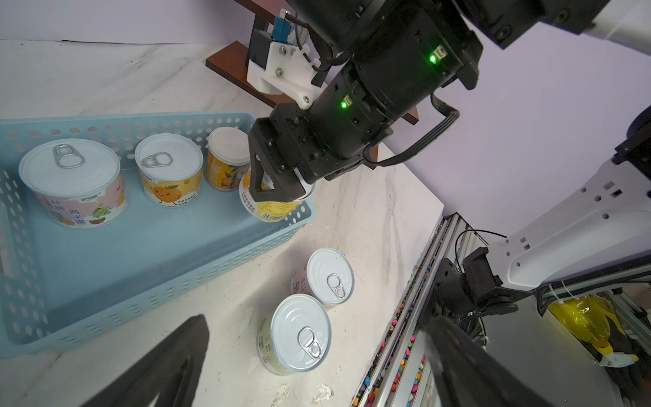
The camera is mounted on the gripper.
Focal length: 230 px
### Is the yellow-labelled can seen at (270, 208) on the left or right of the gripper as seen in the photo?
left

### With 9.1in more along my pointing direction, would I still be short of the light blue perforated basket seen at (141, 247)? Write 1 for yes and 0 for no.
0

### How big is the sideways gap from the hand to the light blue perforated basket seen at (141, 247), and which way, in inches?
left 8.7

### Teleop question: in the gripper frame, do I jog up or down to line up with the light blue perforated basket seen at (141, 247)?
down

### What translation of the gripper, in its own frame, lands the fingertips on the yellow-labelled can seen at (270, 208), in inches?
left 2.2, then down 1.5, then forward 6.7

